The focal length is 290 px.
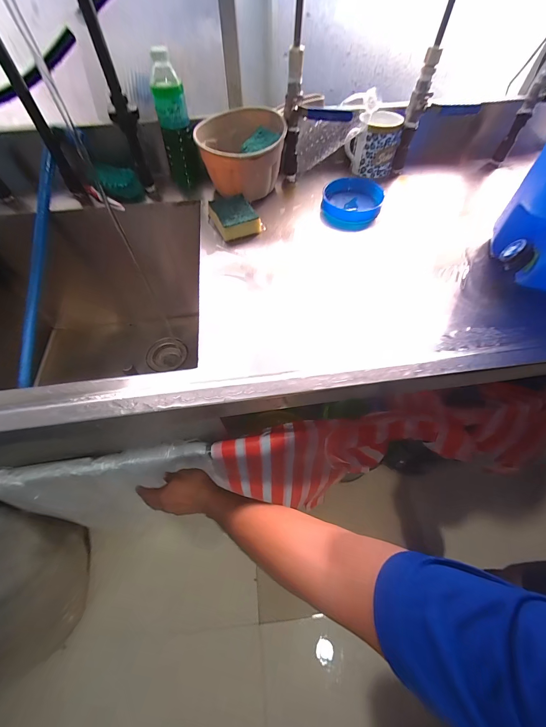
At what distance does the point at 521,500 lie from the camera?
3.912 feet

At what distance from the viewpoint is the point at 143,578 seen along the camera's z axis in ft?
3.605

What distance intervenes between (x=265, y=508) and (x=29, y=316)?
62.4 centimetres

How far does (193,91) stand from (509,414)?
103.9 cm

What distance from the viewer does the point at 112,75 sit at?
1.559ft

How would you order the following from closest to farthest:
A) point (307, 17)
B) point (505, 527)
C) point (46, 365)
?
1. point (307, 17)
2. point (46, 365)
3. point (505, 527)

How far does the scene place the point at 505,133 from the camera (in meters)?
0.729

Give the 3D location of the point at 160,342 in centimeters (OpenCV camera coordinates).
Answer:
(-33.4, -6.3, 85.5)

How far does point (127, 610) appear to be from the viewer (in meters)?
1.028

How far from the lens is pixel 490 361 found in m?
0.395

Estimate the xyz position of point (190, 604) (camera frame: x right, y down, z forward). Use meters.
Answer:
(-0.312, 0.915, 1.097)

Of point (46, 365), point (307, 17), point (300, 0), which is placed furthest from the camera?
point (46, 365)

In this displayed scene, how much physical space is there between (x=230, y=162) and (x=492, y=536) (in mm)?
1592

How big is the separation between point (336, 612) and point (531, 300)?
0.539m

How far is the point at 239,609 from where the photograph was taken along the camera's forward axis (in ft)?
3.642

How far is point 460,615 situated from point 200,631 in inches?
48.94

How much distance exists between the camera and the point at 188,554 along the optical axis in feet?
3.898

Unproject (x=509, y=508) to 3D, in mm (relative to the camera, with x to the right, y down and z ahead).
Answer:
(981, 603, 1199)

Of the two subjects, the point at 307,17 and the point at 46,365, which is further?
the point at 46,365

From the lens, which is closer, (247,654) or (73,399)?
(73,399)

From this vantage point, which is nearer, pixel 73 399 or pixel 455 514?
pixel 73 399

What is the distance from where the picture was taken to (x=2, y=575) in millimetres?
612

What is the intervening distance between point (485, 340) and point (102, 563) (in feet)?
4.523
